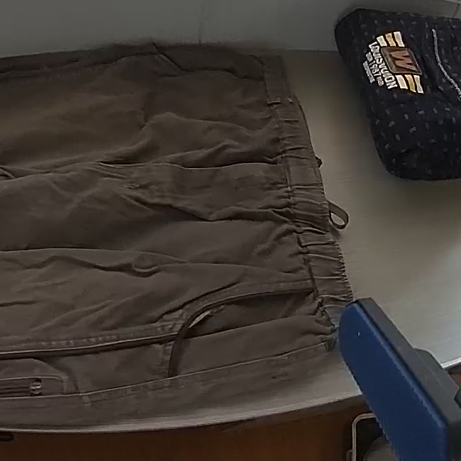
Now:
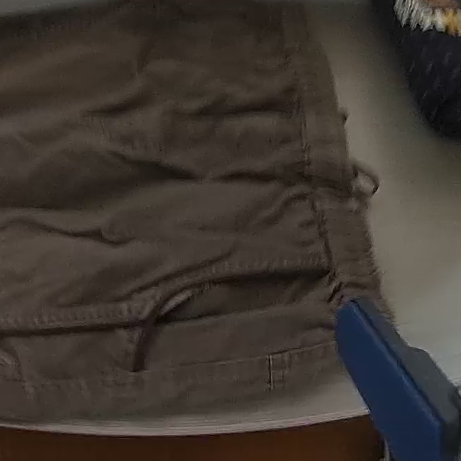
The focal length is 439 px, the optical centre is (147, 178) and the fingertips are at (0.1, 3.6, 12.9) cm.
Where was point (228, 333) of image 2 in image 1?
[242, 341]
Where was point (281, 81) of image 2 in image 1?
[267, 134]
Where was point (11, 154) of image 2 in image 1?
[47, 200]
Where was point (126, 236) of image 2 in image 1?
[153, 268]
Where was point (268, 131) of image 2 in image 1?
[259, 178]
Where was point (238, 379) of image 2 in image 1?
[253, 375]
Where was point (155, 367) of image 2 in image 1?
[187, 372]
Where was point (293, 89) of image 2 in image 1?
[278, 141]
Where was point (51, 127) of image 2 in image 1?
[78, 175]
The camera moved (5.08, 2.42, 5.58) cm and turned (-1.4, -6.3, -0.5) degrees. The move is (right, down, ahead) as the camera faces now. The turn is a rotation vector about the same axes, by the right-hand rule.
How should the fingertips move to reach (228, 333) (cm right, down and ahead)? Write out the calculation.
In image 1: (242, 341)
Lens distortion: significant, but it mostly cancels in the depth
With the camera's turn undone = (242, 341) rotated by (1.4, 6.3, 0.5) degrees = (291, 335)
Parallax in x = 291 - 228 = 63 px
Pixels from centre = 291 - 147 = 144 px
Depth = (focal length * move right - pixels from centre * move ahead) / parallax = (439 * 5.08 - 144 * 5.58) / 63 = (2230.12 - 803.52) / 63 = 1426.6 / 63 = 22.6 cm
Right of the camera: about 4.4 cm
Down from the camera: about 8.5 cm
From the fingertips = (right, down, depth) - fingertips = (4.4, 8.5, 22.6) - (0.1, 3.6, 12.9) = (4.3, 4.9, 9.7) cm
Between the fingers? no
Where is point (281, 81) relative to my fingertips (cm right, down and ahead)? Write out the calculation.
In image 1: (267, 134)
Lens distortion: small
With the camera's turn undone = (267, 134) rotated by (1.4, 6.3, 0.5) degrees = (322, 123)
Parallax in y = 123 - 81 = 42 px
Pixels from centre = 123 - 178 = -55 px
Depth = (focal length * move down - pixels from centre * move ahead) / parallax = (439 * 2.42 - (-55) * 5.58) / 42 = (1062.38 - (-306.9)) / 42 = 1369.28 / 42 = 32.6 cm
Right of the camera: about 10.4 cm
Down from the camera: about -7.6 cm
From the fingertips = (right, down, depth) - fingertips = (10.4, -7.6, 32.6) - (0.1, 3.6, 12.9) = (10.3, -11.2, 19.7) cm
Between the fingers? no
